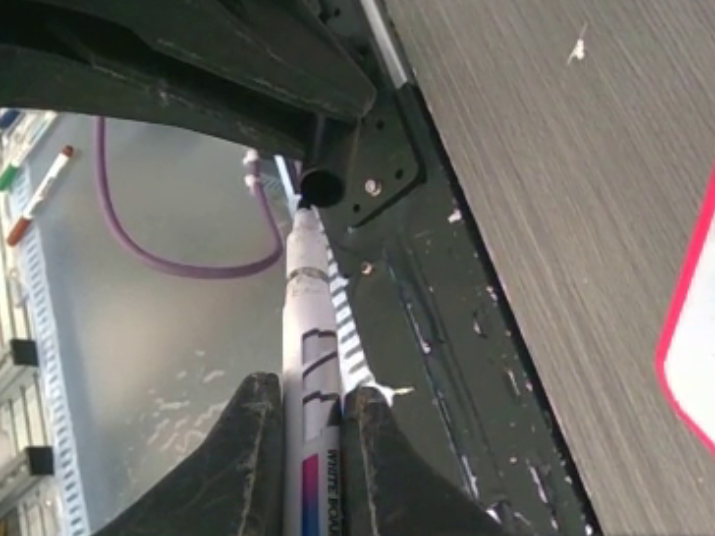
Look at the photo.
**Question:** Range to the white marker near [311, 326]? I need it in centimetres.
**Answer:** ~15.4cm

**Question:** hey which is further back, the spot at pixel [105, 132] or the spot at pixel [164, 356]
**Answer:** the spot at pixel [105, 132]

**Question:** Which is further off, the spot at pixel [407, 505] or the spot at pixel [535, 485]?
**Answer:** the spot at pixel [535, 485]

